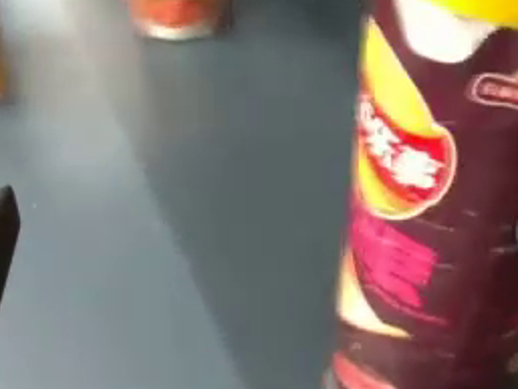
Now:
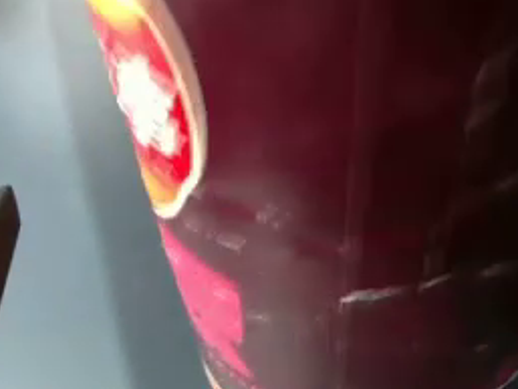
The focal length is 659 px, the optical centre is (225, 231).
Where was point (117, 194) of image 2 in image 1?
[194, 223]
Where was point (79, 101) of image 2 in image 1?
[146, 151]
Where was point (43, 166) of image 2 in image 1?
[128, 204]
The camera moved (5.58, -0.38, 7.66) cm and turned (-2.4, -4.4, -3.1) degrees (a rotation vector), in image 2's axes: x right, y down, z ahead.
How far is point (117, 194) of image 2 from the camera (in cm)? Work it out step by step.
In image 1: (194, 223)
Lens distortion: small
Without the rotation = (194, 223) rotated by (2.4, 4.4, 3.1) degrees = (246, 195)
Disparity in x = 246 - 117 = 129 px
Pixels from centre = 246 - 225 = 21 px
Depth = (focal length * move right - pixels from centre * move ahead) / disparity = (659 * 5.58 - 21 * 7.66) / 129 = (3677.22 - 160.86) / 129 = 3516.36 / 129 = 27.3 cm
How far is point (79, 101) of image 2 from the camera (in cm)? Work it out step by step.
In image 1: (146, 151)
Lens distortion: small
Without the rotation = (146, 151) rotated by (2.4, 4.4, 3.1) degrees = (202, 121)
Disparity in x = 202 - 79 = 123 px
Pixels from centre = 202 - 225 = -23 px
Depth = (focal length * move right - pixels from centre * move ahead) / disparity = (659 * 5.58 - (-23) * 7.66) / 123 = (3677.22 - (-176.18)) / 123 = 3853.4 / 123 = 31.3 cm
